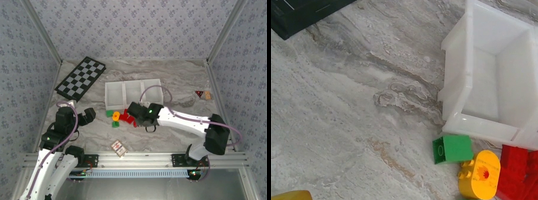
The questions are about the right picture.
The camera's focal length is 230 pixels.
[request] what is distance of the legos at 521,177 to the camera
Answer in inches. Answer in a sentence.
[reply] The legos at 521,177 lies at roughly 12.1 in from the camera.
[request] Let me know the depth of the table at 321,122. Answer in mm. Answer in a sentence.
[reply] In camera coordinates, the table at 321,122 has a depth of 271 mm.
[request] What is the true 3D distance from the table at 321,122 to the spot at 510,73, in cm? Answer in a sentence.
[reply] As the crow flies, the table at 321,122 to the spot at 510,73 is 28.2 cm.
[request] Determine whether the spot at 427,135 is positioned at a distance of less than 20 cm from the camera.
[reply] no
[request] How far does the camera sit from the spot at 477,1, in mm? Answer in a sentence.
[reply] From where the picture was taken, the spot at 477,1 is about 318 mm away.
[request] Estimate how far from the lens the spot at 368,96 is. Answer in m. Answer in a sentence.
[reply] The spot at 368,96 appears at a camera distance of 0.301 m.
